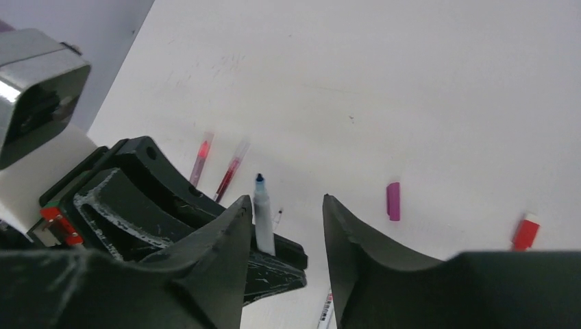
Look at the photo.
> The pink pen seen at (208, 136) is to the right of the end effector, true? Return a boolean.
False
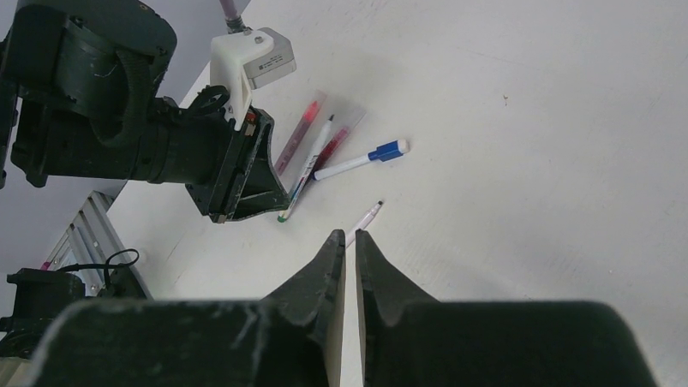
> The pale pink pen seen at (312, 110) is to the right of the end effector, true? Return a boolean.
False
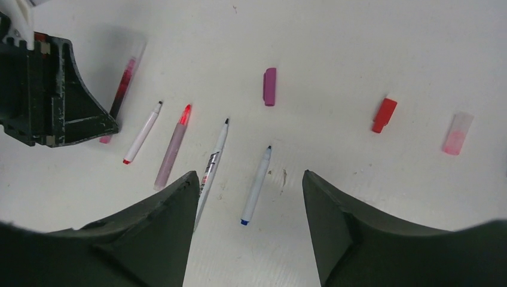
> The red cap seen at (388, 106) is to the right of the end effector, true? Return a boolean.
True
